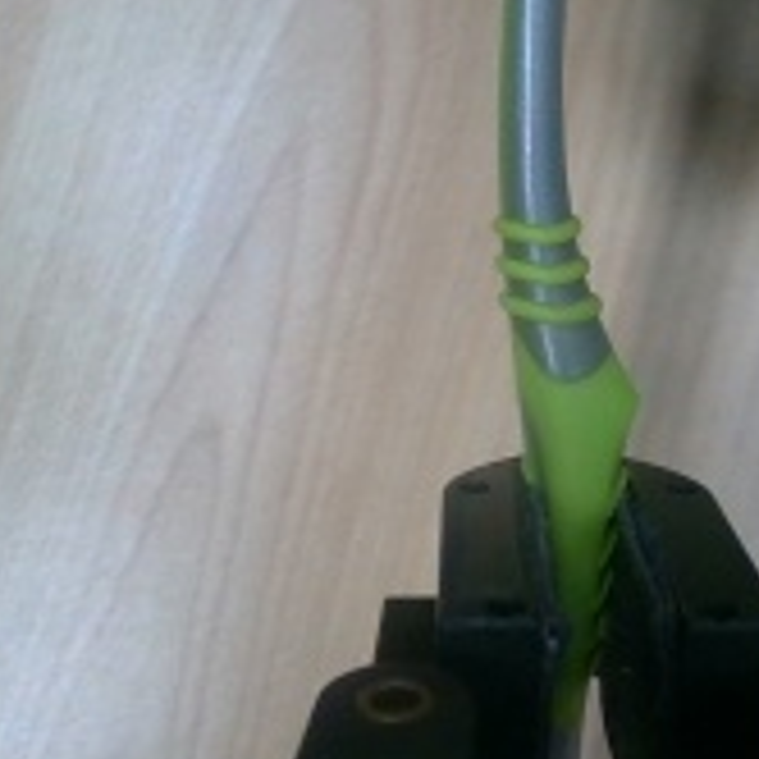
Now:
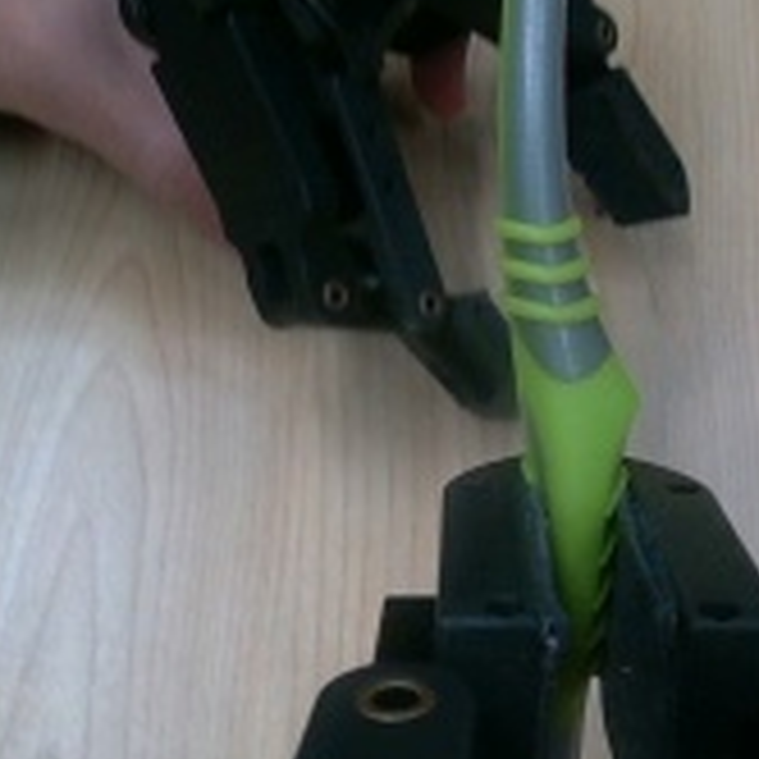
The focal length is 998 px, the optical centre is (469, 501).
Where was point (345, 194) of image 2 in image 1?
moved
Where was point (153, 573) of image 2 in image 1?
[366, 239]
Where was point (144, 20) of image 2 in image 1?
out of view
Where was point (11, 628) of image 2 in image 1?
[188, 267]
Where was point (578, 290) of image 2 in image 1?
moved
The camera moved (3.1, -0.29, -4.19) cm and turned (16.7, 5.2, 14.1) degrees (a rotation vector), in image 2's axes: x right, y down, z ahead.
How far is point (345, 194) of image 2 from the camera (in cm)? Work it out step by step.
Same point in image 1: it moved, so can't triangulate
Depth by eye ≈ 18.3 cm
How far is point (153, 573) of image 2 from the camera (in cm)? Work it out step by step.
Same point in image 1: (366, 239)
Lens distortion: small
With the camera's turn undone = (366, 239) rotated by (-16.7, -5.2, -14.1) degrees = (253, 575)
Disparity in x = 253 - 153 = 100 px
Pixels from centre = 253 - 469 = -216 px
Depth = (focal length · move right - pixels from centre · move ahead) / disparity = (998 · 3.1 - (-216) · (-4.19)) / 100 = (3093.8 - 905.04) / 100 = 2188.76 / 100 = 21.9 cm
